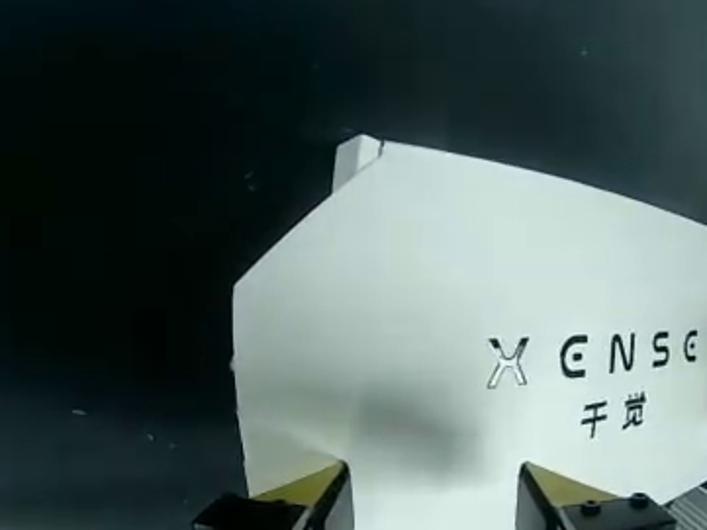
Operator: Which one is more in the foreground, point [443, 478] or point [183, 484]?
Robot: The nearer one is point [443, 478].
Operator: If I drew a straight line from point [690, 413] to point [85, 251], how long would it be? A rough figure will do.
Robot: Around 285 millimetres, point to point.
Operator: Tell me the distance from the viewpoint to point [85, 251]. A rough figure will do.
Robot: Roughly 126 millimetres.
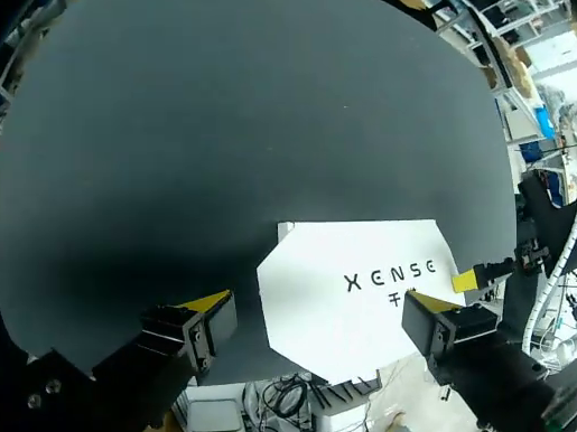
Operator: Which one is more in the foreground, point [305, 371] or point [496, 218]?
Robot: The nearer one is point [305, 371].
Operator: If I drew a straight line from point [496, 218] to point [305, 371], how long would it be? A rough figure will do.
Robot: Around 537 millimetres, point to point.
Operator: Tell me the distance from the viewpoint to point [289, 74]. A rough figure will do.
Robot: Roughly 265 millimetres.
